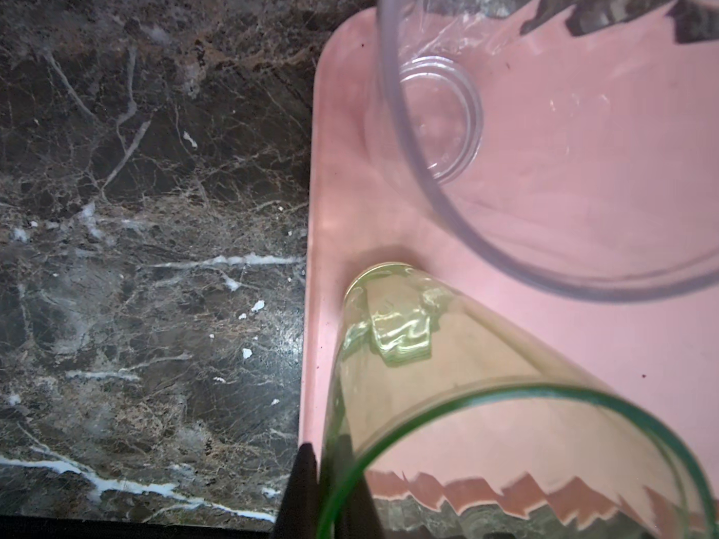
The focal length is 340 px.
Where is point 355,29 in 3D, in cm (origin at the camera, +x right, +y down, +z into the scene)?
(-0.3, -10.8, 16.5)

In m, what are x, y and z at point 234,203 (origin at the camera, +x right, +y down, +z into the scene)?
(-0.072, -0.036, 0.191)

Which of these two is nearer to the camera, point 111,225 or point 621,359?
point 111,225

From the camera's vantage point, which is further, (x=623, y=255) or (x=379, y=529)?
(x=623, y=255)

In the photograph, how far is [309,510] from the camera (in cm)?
6.9

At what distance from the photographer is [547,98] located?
0.191 meters

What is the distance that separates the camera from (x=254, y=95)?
17.9cm

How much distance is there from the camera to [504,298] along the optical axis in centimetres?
21.8

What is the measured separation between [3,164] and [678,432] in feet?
1.451

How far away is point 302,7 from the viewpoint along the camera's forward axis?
0.171 metres

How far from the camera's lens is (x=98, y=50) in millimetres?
165

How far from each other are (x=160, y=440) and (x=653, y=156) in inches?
13.26

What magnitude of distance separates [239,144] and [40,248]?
0.133m

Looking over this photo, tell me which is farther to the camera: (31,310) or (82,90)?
(31,310)

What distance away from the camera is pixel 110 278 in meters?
0.194

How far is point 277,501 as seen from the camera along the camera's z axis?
24.2 centimetres

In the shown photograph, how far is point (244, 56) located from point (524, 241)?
0.182 metres

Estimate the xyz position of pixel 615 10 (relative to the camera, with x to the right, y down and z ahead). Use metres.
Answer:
(0.127, -0.122, 0.186)

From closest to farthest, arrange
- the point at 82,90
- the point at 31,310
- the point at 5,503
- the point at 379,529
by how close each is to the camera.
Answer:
1. the point at 379,529
2. the point at 82,90
3. the point at 31,310
4. the point at 5,503

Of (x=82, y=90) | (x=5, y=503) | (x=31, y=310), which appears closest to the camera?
(x=82, y=90)

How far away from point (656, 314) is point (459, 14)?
201 millimetres

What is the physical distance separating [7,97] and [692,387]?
436mm

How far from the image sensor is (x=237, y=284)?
7.96 inches
